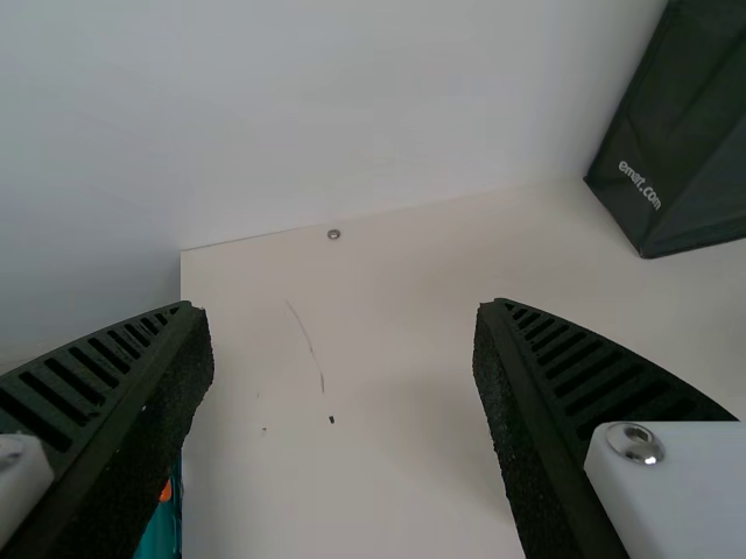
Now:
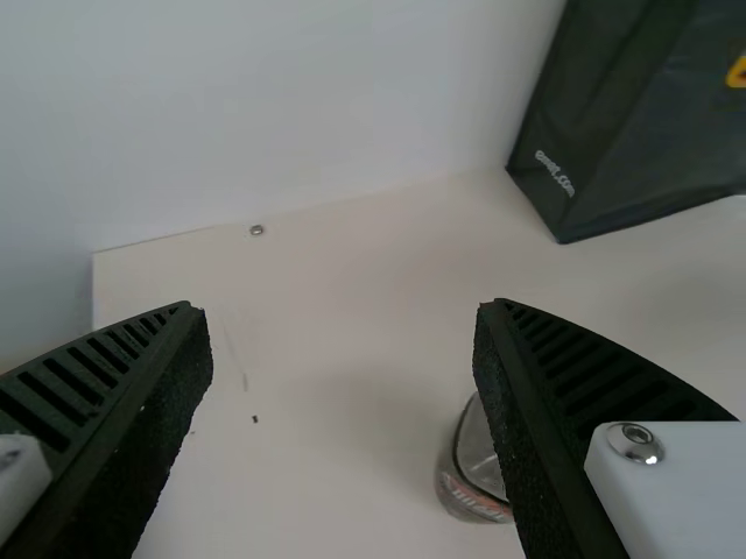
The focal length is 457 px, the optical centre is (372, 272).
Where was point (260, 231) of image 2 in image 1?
[337, 235]
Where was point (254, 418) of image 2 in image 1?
[331, 420]
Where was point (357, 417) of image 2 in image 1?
[431, 425]
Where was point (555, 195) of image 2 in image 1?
[639, 207]
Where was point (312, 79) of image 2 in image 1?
[399, 88]
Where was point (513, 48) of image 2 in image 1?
[602, 56]
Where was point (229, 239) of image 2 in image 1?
[306, 242]
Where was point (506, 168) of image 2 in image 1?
[585, 179]
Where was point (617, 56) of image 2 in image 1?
[723, 63]
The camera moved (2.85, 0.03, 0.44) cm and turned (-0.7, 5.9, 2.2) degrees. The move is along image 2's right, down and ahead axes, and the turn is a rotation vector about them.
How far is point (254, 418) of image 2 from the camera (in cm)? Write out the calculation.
Same point in image 1: (331, 420)
Lens distortion: small
Corrected for the turn = (331, 420) rotated by (0.7, -5.9, -2.2) degrees = (289, 418)
Shift in x = 289 - 254 = 35 px
Pixels from centre = 289 - 372 = -83 px
Depth = (focal length × move right - pixels from centre × move ahead) / shift = (457 × 2.85 - (-83) × 0.44) / 35 = (1302.45 - (-36.52)) / 35 = 1338.97 / 35 = 38.3 cm
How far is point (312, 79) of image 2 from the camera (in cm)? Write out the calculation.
Same point in image 1: (399, 88)
Lens distortion: small
Corrected for the turn = (399, 88) rotated by (0.7, -5.9, -2.2) degrees = (345, 81)
Shift in x = 345 - 312 = 33 px
Pixels from centre = 345 - 372 = -27 px
Depth = (focal length × move right - pixels from centre × move ahead) / shift = (457 × 2.85 - (-27) × 0.44) / 33 = (1302.45 - (-11.88)) / 33 = 1314.33 / 33 = 39.8 cm
